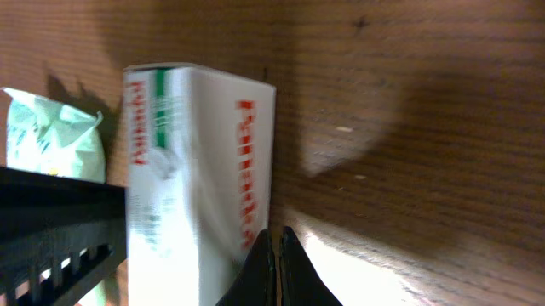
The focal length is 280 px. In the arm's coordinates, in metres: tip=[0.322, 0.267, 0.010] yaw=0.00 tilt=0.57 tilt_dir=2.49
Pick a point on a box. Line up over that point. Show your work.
Box: at (199, 110)
Where the gripper would land: (292, 232)
Gap right in the image: about -0.004 m
Gap up in the image: about 0.048 m
Image right, in the arm's axes = (cos(yaw), sin(yaw)) = (cos(0.00), sin(0.00)) = (1.000, 0.000)
Image up, in the arm's axes = (-sin(yaw), cos(yaw)) = (0.000, 1.000)
Move = gap right * image right + gap up * image up = -0.004 * (1.000, 0.000) + 0.048 * (0.000, 1.000) = (-0.004, 0.048) m
Target = tip + move = (0.322, 0.267) + (-0.004, 0.048) = (0.318, 0.315) m
Length of the move = sqrt((-0.004)^2 + 0.048^2) = 0.048 m
Already lined up (within 0.02 m)? 0.048 >= 0.02, so no
